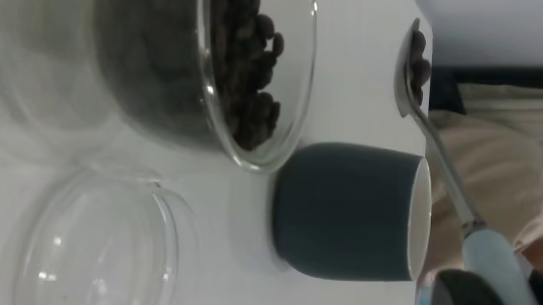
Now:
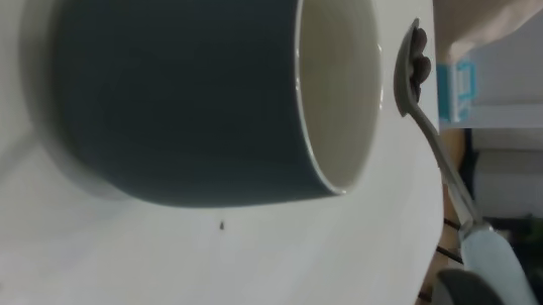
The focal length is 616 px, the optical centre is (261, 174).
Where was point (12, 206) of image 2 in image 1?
[246, 256]
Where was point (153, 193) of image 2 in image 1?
[312, 268]
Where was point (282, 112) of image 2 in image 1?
[400, 231]
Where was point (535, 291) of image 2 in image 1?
on the gripper
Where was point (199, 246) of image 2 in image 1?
out of view
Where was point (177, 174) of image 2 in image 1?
[333, 257]
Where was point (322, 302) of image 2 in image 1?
out of view
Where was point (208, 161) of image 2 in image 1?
[354, 251]
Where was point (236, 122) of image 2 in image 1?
[376, 233]
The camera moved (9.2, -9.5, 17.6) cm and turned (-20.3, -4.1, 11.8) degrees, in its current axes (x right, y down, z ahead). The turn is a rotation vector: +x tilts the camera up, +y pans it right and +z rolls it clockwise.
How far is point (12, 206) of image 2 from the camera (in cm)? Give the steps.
In image 1: (246, 256)
Lens distortion: small
Corrected for the turn = (246, 256) rotated by (20.3, 4.1, -11.8) degrees = (285, 33)
Parallax in x = 285 - 12 = 273 px
Pixels from centre = 285 - 261 = 24 px
Depth = (focal length * move right - pixels from centre * move ahead) / parallax = (616 * 9.2 - 24 * 17.6) / 273 = (5667.2 - 422.4) / 273 = 5244.8 / 273 = 19.2 cm
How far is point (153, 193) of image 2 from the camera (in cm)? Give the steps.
In image 1: (312, 268)
Lens distortion: small
Corrected for the turn = (312, 268) rotated by (20.3, 4.1, -11.8) degrees = (353, 31)
Parallax in x = 353 - 153 = 200 px
Pixels from centre = 353 - 261 = 92 px
Depth = (focal length * move right - pixels from centre * move ahead) / parallax = (616 * 9.2 - 92 * 17.6) / 200 = (5667.2 - 1619.2) / 200 = 4048 / 200 = 20.2 cm
